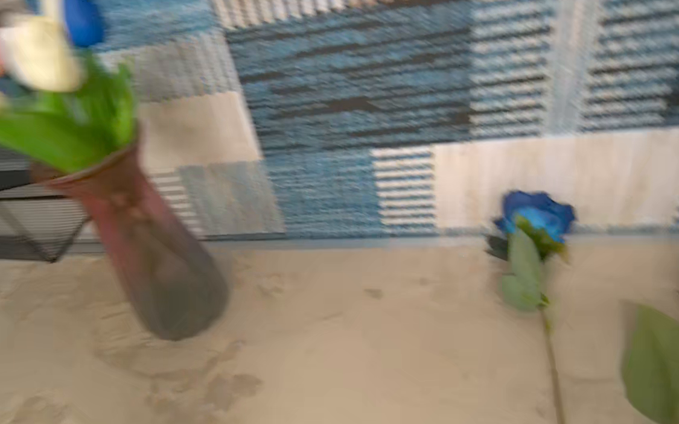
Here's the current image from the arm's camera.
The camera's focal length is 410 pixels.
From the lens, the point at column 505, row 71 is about 40.5 cm away.
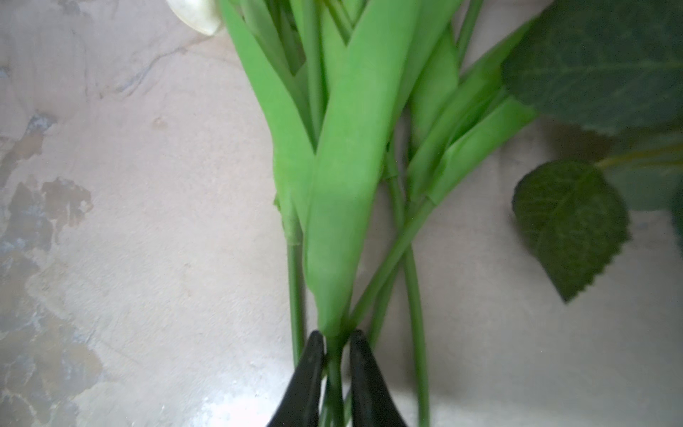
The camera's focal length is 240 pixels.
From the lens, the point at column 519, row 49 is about 7.2 cm away.
